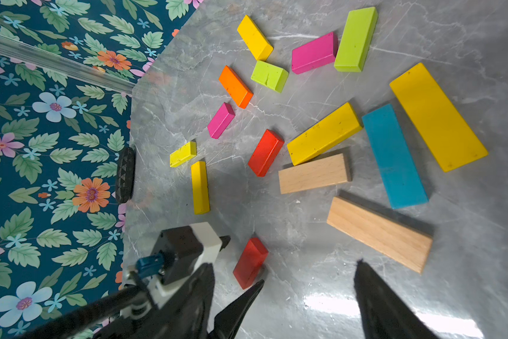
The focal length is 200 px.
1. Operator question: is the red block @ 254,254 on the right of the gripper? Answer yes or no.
No.
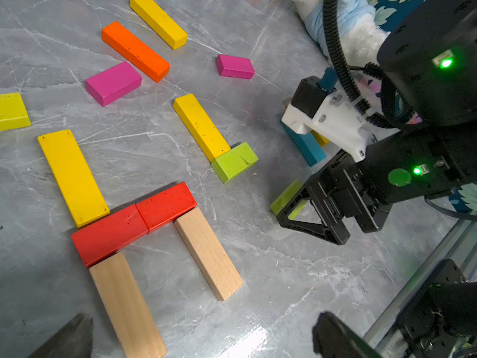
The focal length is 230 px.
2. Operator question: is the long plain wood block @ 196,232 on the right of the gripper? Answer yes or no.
No.
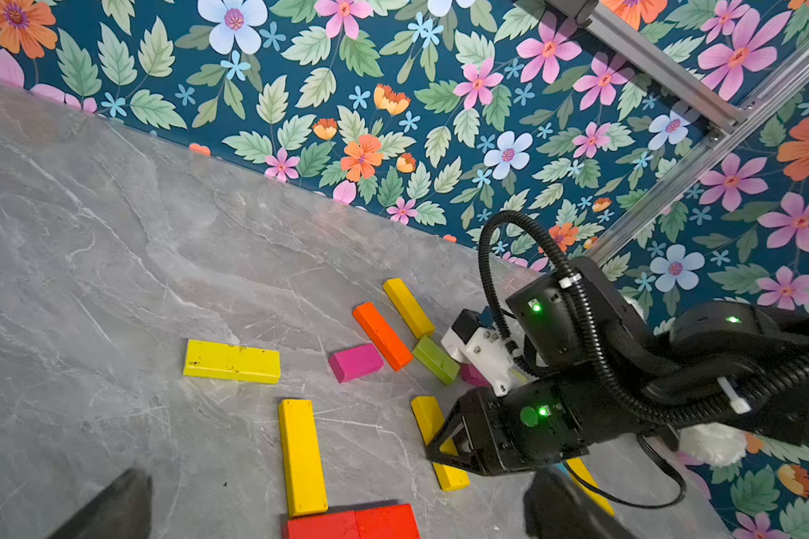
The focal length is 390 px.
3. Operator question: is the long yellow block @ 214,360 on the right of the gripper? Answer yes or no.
No.
